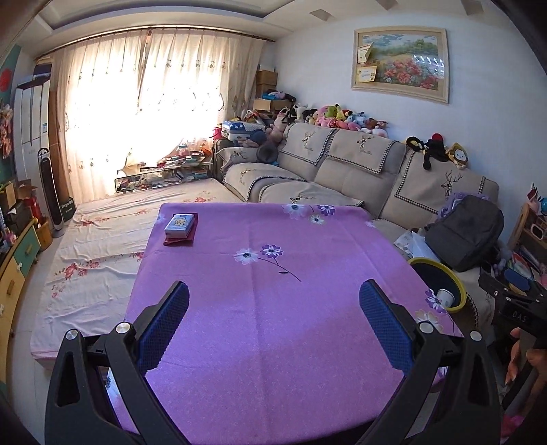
Input: Next, the distance between the spot at <143, 94> and the spot at <126, 216>. (in m)
Output: 1.59 m
Input: Estimate, in the real 3D scene, the distance from the spot at <221, 352> to the spot at <439, 124>. (in m)
Output: 1.87 m
Input: Looking at this photo, what's the depth of the spot at <126, 216>, in m?
Output: 1.54 m
